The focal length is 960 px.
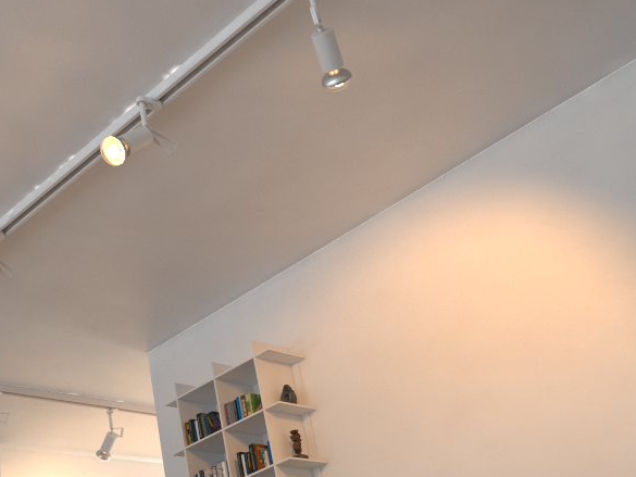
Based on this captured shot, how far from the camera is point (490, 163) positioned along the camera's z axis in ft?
11.8

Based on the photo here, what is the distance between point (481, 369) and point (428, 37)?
1.17 metres

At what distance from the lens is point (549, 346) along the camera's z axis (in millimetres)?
3253

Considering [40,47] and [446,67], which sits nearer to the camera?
[40,47]

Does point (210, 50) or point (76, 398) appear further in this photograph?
point (76, 398)

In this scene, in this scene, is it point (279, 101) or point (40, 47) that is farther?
point (279, 101)

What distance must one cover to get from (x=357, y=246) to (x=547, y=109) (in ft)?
3.01

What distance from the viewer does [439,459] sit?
3413 millimetres

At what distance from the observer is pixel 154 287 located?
405 cm

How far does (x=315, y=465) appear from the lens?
373cm

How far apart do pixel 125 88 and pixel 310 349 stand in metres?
1.48

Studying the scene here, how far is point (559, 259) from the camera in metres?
3.32

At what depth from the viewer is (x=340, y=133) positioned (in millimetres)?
3341

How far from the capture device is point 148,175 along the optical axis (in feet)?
10.9

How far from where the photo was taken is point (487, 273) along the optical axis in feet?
11.4

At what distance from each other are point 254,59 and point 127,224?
96 centimetres

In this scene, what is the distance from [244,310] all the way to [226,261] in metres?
0.37

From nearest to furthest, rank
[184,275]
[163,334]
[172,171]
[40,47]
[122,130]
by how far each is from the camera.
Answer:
1. [40,47]
2. [122,130]
3. [172,171]
4. [184,275]
5. [163,334]

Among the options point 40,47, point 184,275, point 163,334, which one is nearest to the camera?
point 40,47

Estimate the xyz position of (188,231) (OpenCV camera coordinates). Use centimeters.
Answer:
(-50, -2, 370)

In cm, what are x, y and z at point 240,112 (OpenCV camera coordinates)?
(-25, -40, 312)

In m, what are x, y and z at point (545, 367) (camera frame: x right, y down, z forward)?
(0.77, 0.44, 3.24)

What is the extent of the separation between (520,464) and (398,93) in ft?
4.26
